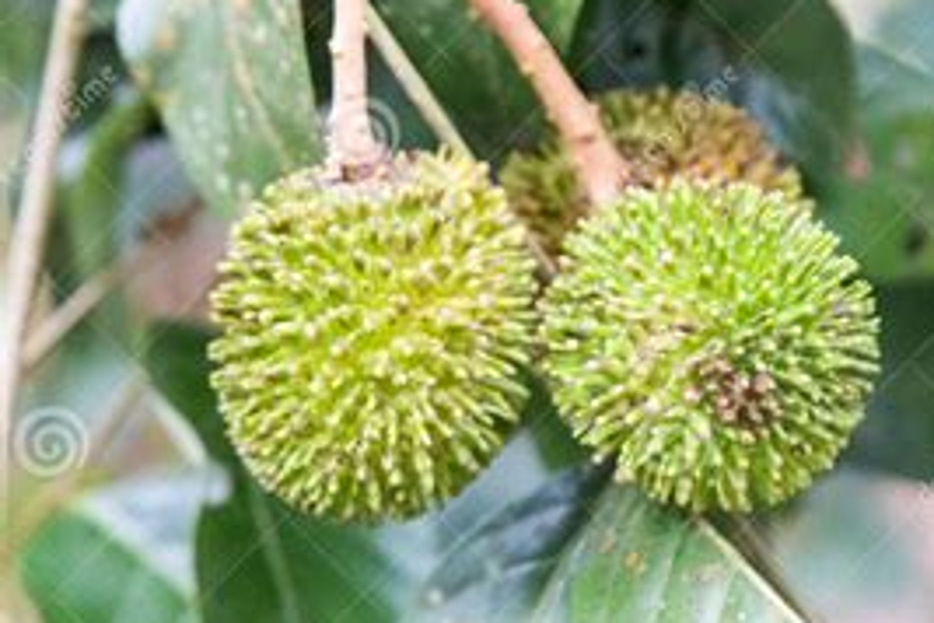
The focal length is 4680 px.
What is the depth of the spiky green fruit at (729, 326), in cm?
57.3
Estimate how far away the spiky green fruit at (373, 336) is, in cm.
56.9
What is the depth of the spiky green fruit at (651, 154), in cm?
61.3
